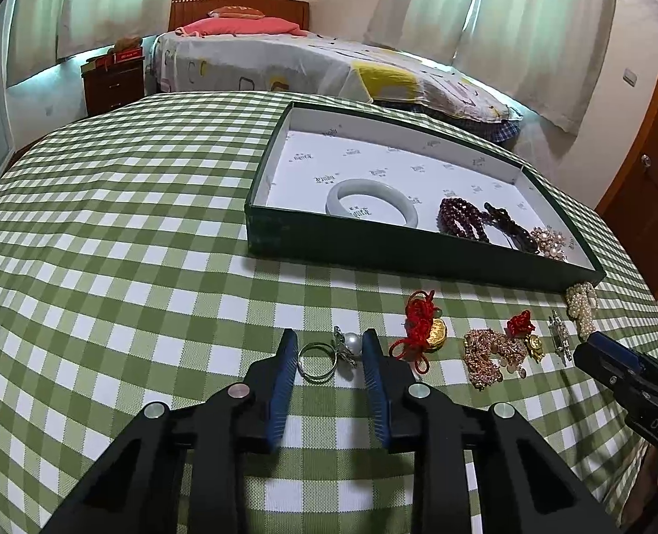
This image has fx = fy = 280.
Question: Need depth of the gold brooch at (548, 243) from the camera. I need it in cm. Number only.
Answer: 22.8

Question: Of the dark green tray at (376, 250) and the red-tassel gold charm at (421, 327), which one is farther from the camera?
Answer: dark green tray

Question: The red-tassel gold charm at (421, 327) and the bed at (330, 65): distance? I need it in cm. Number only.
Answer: 58.2

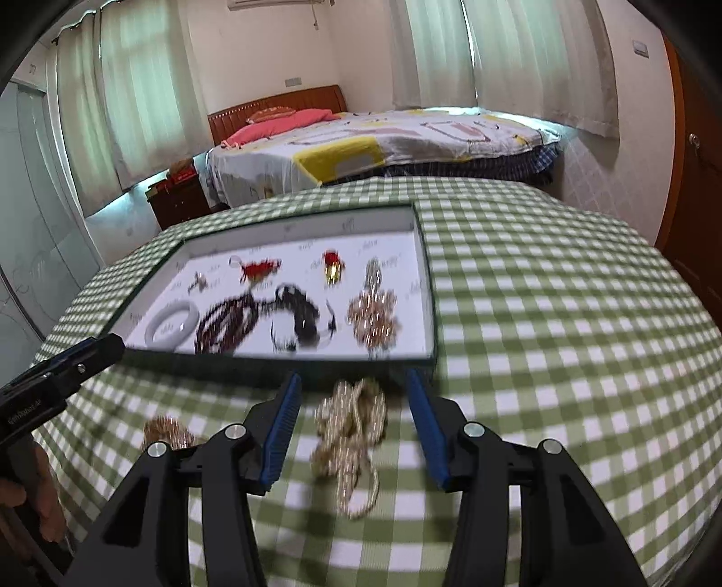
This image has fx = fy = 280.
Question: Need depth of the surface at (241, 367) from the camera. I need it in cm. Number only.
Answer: 16.1

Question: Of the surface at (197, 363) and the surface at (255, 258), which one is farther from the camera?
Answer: surface at (255, 258)

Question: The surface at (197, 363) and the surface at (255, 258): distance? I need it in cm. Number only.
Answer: 17.6

